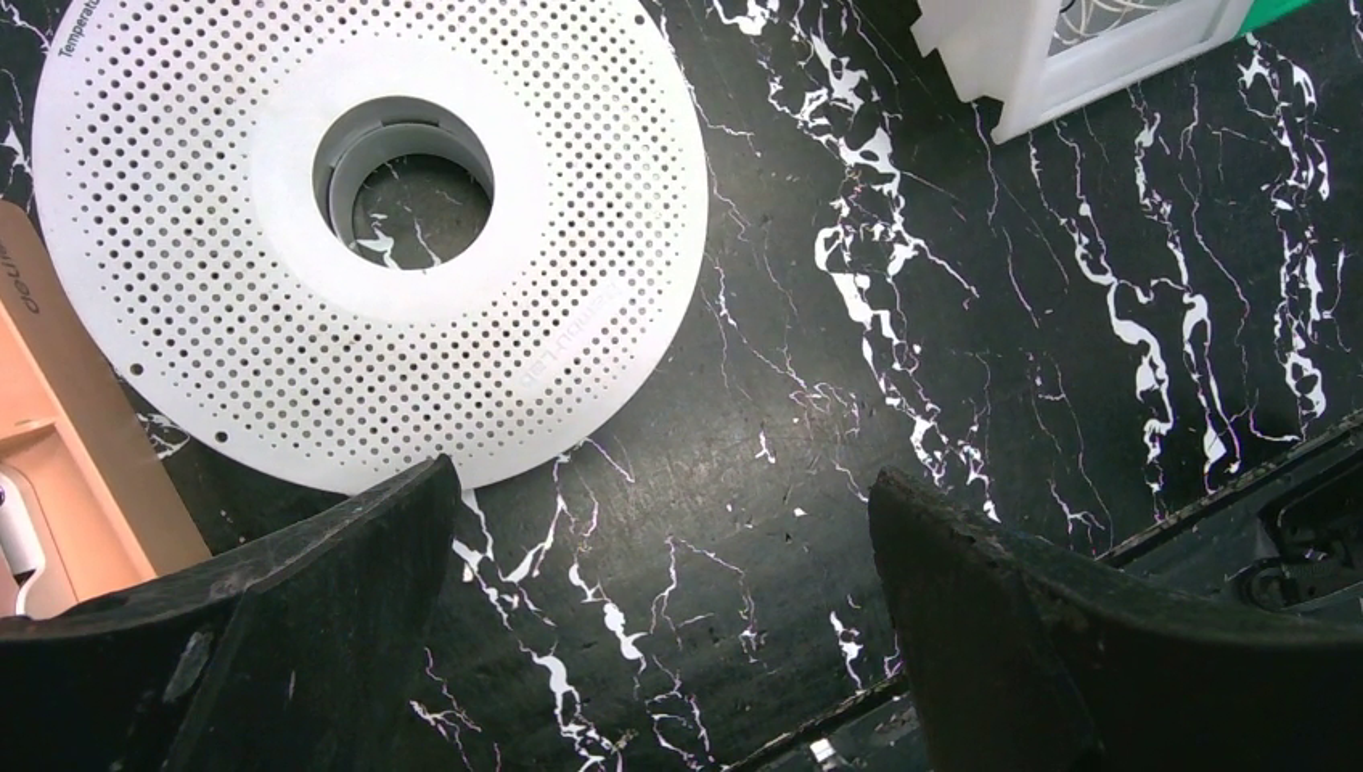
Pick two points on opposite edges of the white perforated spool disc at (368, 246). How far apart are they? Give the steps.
Real size ≈ 19.3 cm
Endpoints: (49, 246), (703, 246)
Size in pixels = 703 − 49 = 654 px
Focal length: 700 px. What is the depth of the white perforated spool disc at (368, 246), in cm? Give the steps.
Distance = focal length × real size / size in pixels = 700 × 19.3 / 654 = 20.7 cm
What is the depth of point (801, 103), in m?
0.319
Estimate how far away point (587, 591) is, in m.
0.303
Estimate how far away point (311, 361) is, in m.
0.212
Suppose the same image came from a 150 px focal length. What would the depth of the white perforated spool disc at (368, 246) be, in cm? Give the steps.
Distance = focal length × real size / size in pixels = 150 × 19.3 / 654 = 4.4 cm
